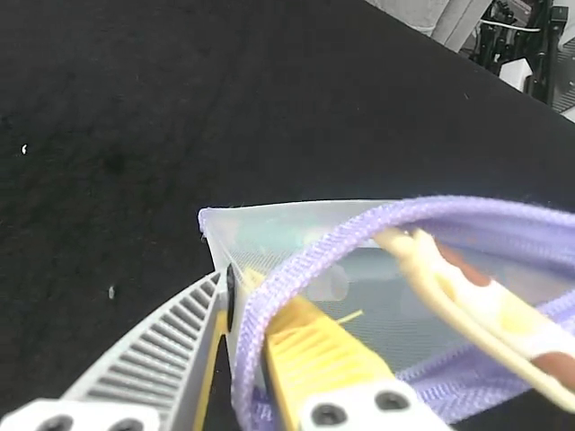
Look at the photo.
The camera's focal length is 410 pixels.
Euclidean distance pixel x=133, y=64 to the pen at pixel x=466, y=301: 30 centimetres
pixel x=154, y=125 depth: 31 centimetres
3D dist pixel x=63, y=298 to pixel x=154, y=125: 14 centimetres
